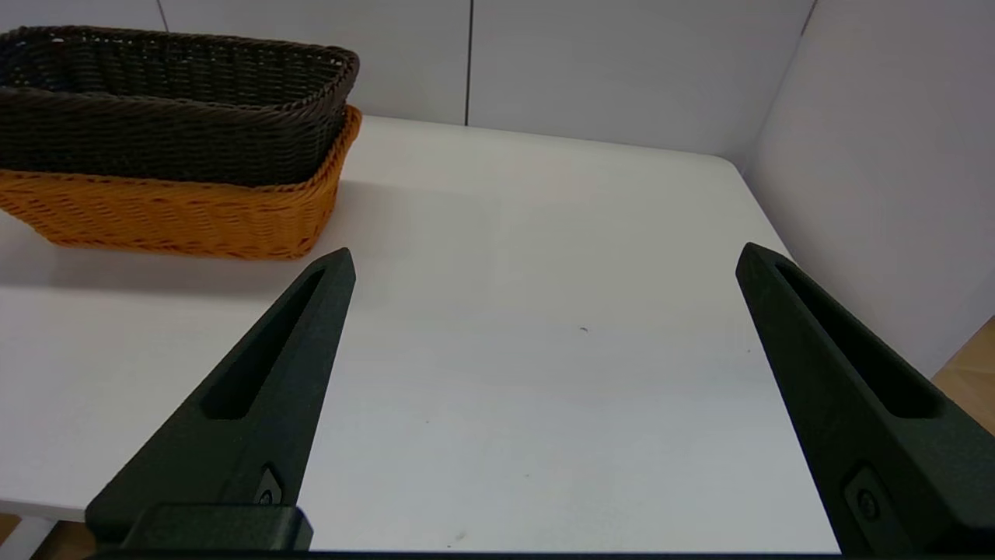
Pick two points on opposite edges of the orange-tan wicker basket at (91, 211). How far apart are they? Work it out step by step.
Physical size ~ 22.4 cm
Edges: (41, 233), (338, 179)
Apparent size = sqrt((338 - 41)**2 + (233 - 179)**2) = 302 px
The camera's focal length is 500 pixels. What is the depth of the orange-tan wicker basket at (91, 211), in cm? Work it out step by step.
Distance = focal length * physical size / apparent size = 500 * 22.4 / 302 = 37.1 cm
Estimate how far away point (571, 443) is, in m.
0.292
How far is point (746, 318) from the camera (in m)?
0.391
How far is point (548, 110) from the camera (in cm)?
61.8
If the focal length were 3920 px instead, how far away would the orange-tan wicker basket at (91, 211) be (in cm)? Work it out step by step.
Distance = focal length * physical size / apparent size = 3920 * 22.4 / 302 = 290.8 cm
